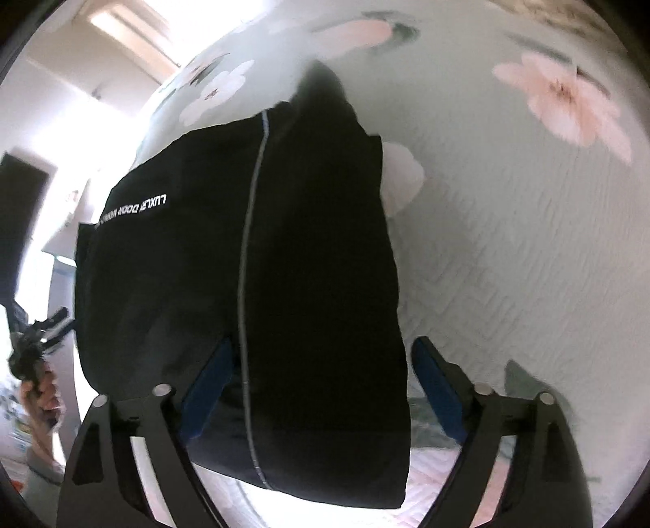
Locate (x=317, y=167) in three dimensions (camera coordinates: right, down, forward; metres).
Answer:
(-0.004, -0.066, 0.150)

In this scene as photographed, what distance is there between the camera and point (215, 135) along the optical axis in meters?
0.196

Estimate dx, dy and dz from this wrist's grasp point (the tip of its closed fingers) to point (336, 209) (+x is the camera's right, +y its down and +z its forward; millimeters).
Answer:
(6, -72, 12)

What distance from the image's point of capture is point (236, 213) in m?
0.167

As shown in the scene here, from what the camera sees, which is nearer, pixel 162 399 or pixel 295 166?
pixel 162 399

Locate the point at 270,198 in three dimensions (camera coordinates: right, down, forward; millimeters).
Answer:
(-32, -43, 144)

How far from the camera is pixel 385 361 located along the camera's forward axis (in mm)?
116

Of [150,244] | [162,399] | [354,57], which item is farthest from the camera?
[354,57]

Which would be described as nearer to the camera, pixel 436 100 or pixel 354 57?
pixel 436 100

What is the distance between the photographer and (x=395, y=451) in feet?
0.328

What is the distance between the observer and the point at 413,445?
0.125m

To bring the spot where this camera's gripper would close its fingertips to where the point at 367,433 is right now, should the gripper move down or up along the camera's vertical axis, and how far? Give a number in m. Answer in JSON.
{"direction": "down", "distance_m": 0.042}

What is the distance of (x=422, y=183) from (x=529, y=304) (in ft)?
0.384

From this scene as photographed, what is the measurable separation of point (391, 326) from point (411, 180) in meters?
0.116

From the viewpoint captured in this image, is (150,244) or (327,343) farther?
(150,244)

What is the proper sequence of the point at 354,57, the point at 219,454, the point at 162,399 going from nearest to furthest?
the point at 162,399 → the point at 219,454 → the point at 354,57

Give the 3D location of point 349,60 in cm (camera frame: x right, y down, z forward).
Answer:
(3.5, -29.1, 25.3)

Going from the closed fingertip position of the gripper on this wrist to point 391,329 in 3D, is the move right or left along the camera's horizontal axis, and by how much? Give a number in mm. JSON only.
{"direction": "right", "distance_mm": 34}

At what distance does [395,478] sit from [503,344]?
0.103 metres

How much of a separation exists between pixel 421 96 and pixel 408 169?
0.100 m

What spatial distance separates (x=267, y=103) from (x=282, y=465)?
0.393 m

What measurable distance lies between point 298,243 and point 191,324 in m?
0.085

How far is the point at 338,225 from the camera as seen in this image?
0.138 metres

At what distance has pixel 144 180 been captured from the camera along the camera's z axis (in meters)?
0.192

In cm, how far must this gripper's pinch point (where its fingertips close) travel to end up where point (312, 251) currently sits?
4.7

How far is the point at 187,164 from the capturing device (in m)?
0.189

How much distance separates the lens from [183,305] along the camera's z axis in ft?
0.476
